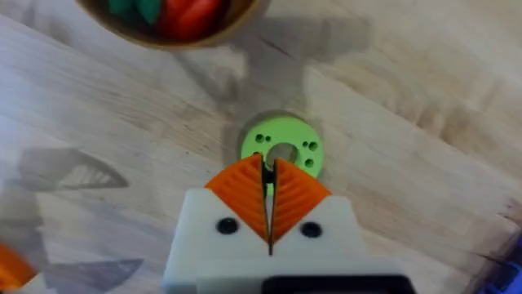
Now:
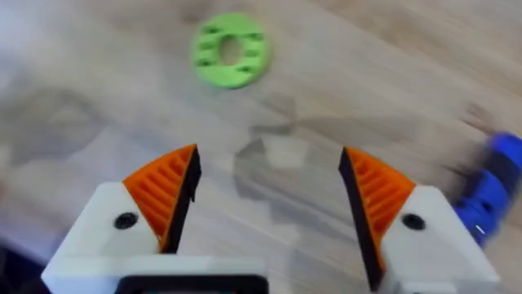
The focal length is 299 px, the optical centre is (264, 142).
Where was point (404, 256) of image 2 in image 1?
out of view
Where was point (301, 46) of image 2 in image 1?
[357, 146]
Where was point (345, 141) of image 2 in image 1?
[395, 237]
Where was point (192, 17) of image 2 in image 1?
[233, 112]
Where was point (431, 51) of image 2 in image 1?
[485, 150]
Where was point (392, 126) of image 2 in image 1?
[437, 222]
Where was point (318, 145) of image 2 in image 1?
[366, 243]
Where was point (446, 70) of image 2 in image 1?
[495, 168]
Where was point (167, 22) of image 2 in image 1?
[201, 118]
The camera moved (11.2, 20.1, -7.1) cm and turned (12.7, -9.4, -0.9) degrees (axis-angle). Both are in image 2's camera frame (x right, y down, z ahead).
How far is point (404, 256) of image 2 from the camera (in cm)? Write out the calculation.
In image 1: out of view, so can't triangulate
Estimated depth ≈ 10.2 cm
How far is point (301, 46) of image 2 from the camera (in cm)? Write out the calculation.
In image 1: (357, 146)
Lens distortion: small
Without the rotation = (357, 146) rotated by (-12.7, 9.4, 0.9) degrees = (418, 218)
Parallax in y = 218 - 46 = 172 px
Pixels from centre = 218 - 142 = 76 px
Depth = (focal length · move down - pixels from centre · move ahead) / parallax = (299 · 20.1 - 76 · (-7.1)) / 172 = (6009.9 - (-539.6)) / 172 = 6549.5 / 172 = 38.1 cm
